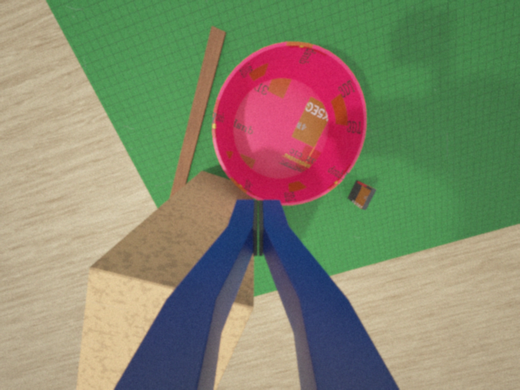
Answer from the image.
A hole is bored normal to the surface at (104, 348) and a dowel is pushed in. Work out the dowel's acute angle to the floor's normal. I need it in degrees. 0°.
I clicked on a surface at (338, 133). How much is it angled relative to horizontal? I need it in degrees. 76°.
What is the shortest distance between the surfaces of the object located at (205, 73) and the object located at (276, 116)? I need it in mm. 39 mm.
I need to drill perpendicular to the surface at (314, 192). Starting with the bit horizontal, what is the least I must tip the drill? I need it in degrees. 6°.
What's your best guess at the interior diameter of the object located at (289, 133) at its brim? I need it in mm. 180 mm.
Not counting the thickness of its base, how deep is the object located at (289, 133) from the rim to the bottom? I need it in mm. 78 mm.
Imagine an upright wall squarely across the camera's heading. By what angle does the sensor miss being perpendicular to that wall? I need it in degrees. 19°.
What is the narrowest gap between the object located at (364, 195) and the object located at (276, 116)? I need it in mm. 65 mm.
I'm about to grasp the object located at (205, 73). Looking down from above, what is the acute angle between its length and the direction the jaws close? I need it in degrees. 70°.
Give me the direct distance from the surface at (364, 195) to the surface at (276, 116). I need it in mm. 185 mm.
